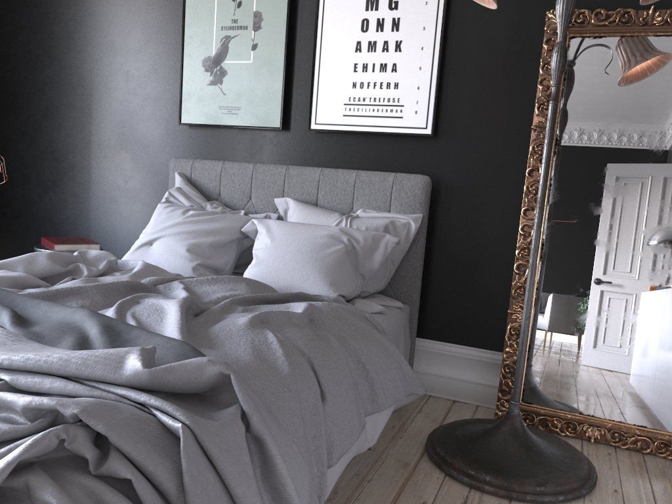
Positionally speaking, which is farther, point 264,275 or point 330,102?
point 330,102

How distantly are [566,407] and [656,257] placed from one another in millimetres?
885

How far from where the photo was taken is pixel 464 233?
132 inches

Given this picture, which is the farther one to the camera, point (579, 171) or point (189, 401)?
point (579, 171)

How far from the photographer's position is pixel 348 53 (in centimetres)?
345

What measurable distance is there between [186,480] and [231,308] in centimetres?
120

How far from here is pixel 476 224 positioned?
3325 mm

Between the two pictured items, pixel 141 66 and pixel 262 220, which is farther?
pixel 141 66

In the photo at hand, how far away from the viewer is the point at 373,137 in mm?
3500

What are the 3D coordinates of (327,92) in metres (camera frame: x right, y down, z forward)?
(-0.05, -1.04, 3.53)

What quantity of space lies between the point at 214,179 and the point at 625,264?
8.05 feet

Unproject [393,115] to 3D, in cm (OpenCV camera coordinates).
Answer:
(33, -86, 339)

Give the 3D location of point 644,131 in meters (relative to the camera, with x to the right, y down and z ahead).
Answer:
(1.54, -0.66, 2.89)

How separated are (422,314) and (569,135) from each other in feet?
4.21

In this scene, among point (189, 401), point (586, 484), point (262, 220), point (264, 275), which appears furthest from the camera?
point (262, 220)

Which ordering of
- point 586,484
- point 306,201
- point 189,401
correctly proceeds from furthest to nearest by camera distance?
point 306,201
point 586,484
point 189,401

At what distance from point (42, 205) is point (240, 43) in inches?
83.7

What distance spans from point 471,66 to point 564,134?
2.12 ft

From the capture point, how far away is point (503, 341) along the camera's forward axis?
333 cm

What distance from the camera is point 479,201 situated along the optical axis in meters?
3.31

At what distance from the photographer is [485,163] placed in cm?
327

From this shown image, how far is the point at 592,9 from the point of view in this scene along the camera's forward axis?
2.99m

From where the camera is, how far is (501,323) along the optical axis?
3.33 meters
